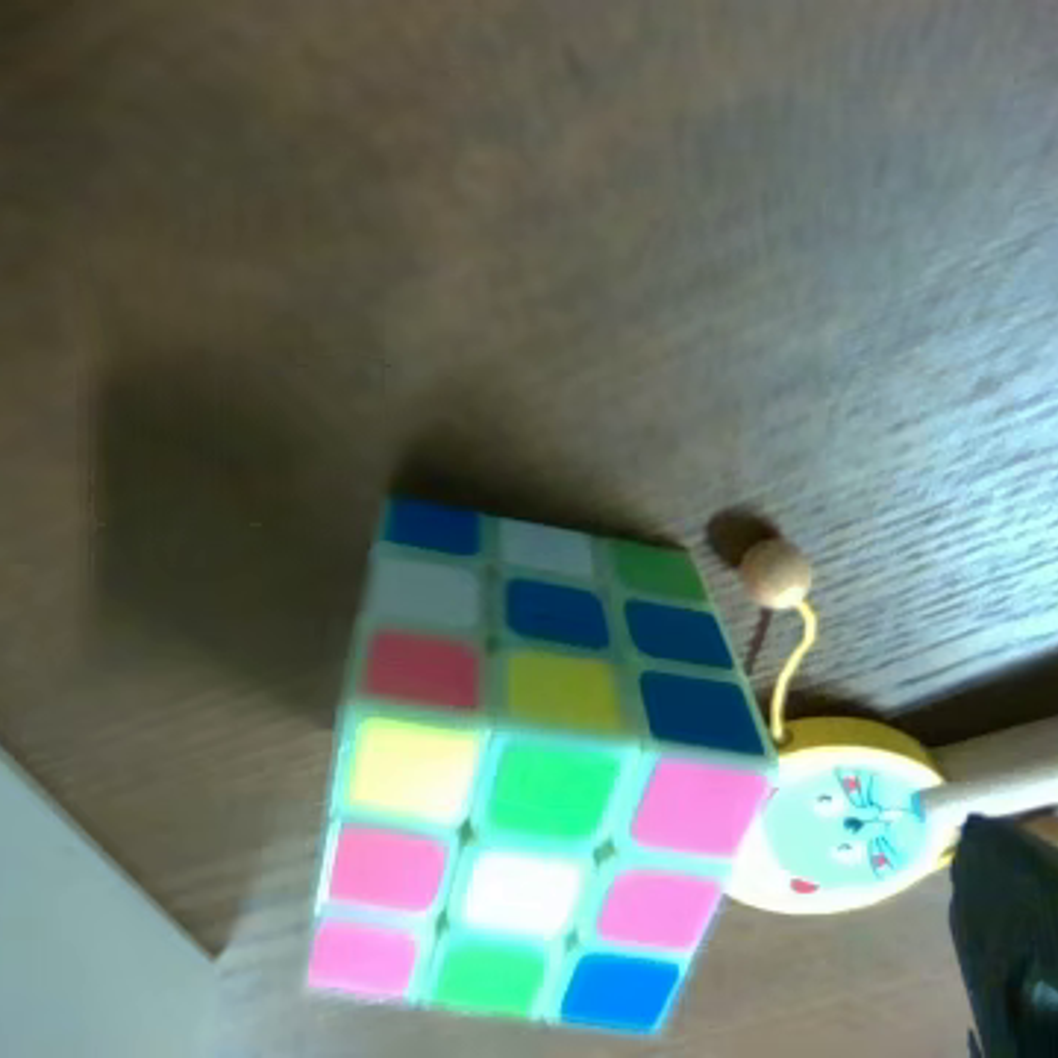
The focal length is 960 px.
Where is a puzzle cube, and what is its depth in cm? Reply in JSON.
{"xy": [551, 765], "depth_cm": 12.1}
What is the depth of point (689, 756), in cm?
12.1
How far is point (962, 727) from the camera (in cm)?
18.8
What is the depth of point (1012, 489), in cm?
16.2
